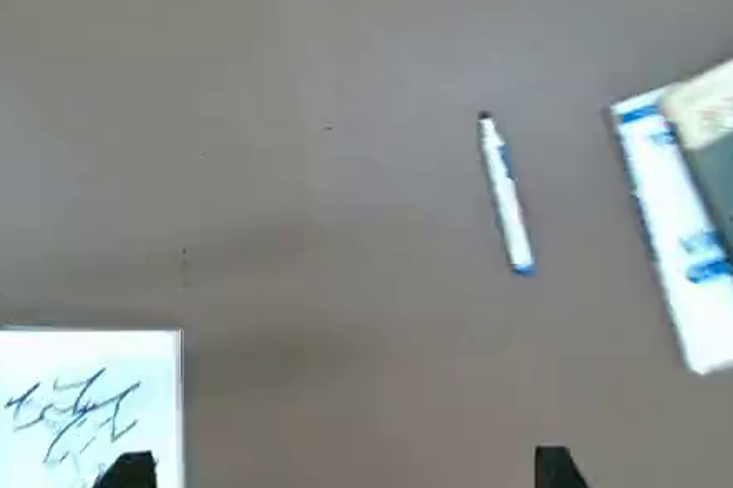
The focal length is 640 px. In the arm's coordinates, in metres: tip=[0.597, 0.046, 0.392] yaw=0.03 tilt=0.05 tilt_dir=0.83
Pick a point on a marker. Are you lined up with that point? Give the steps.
Marker: pixel (493, 148)
Going straight down, the gripper lands at: (363, 255)
Gap right in the picture ≈ 0.107 m
Gap up in the picture ≈ 0.087 m
Picture right, in the arm's axes = (cos(yaw), sin(yaw)) = (cos(0.03), sin(0.03)) = (1.000, 0.030)
Picture up, in the arm's axes = (-sin(yaw), cos(yaw)) = (-0.030, 1.000)
Move = gap right × picture right + gap up × picture up = 0.107 × (1.000, 0.030) + 0.087 × (-0.030, 1.000) = (0.104, 0.090) m
Goal = tip + move = (0.597, 0.046) + (0.104, 0.090) = (0.701, 0.136) m
Length of the move = √(0.104² + 0.090²) = 0.138 m
Lined up (within 0.02 m)? 0.138 ≥ 0.02, so no
